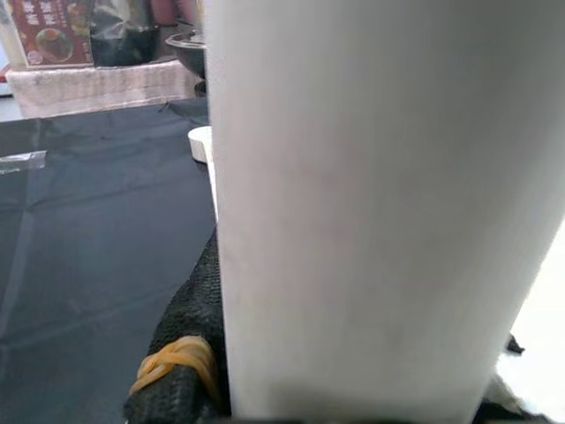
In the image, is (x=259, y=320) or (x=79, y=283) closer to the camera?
(x=259, y=320)

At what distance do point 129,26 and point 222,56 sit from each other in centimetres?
125.3

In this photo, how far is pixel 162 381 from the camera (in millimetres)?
64

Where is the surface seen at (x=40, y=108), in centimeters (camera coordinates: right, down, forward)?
(-71.3, -28.8, 105.3)

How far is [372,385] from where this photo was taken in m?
0.06

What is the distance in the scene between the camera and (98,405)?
0.22 meters

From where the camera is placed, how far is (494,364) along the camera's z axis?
0.221 ft

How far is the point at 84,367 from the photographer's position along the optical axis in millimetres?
237

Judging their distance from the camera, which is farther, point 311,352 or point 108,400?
point 108,400

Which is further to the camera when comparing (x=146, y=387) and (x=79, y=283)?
(x=79, y=283)

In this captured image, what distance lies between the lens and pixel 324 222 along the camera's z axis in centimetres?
5.0

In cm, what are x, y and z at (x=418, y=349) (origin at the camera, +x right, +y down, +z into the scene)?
(2.2, 2.3, 5.7)

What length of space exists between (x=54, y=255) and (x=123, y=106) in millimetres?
946

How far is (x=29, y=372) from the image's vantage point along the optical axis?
0.23 meters

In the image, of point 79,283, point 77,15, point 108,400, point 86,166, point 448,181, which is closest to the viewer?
point 448,181

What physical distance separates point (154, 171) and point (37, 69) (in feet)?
2.81

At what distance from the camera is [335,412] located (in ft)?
0.22

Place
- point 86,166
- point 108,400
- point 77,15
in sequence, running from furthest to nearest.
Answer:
1. point 77,15
2. point 86,166
3. point 108,400

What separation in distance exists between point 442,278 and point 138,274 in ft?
1.00

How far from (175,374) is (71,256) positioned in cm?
31.8

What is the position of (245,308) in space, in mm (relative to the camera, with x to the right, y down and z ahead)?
(-6, 18, 63)

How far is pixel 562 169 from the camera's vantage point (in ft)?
0.16
